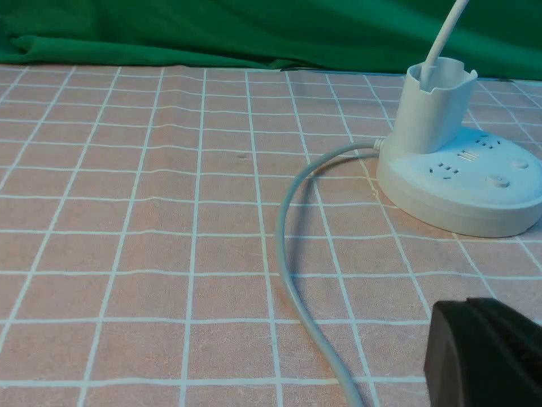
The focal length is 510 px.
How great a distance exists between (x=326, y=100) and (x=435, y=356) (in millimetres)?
466

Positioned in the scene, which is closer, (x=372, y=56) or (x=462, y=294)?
(x=462, y=294)

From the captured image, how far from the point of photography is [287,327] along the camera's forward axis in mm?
290

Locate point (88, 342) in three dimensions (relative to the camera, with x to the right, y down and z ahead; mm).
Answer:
(-97, 74, 273)

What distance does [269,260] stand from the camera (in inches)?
13.20

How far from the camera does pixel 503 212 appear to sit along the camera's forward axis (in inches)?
14.22

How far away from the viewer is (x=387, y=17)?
0.60 m

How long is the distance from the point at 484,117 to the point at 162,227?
374 millimetres

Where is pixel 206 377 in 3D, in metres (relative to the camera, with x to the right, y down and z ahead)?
(-0.033, 0.089, 0.260)

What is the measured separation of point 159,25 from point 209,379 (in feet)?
1.51

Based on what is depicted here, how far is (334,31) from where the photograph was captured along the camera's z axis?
1.983ft

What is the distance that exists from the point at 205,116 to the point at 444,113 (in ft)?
0.75

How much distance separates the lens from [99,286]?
307 millimetres

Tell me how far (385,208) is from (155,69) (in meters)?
0.34

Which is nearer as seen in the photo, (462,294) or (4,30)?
(462,294)

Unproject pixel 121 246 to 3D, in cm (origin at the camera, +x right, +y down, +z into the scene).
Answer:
(-9.8, 2.9, 33.7)

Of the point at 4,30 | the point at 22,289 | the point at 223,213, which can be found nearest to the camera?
the point at 22,289

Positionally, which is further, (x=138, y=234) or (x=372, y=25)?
(x=372, y=25)

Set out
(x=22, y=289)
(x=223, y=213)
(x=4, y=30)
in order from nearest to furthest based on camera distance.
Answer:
(x=22, y=289) → (x=223, y=213) → (x=4, y=30)

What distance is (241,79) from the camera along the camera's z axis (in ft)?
1.91

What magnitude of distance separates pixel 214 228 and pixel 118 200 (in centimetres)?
7.7

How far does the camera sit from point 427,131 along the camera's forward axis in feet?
1.30

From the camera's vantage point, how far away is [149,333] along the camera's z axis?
280 millimetres
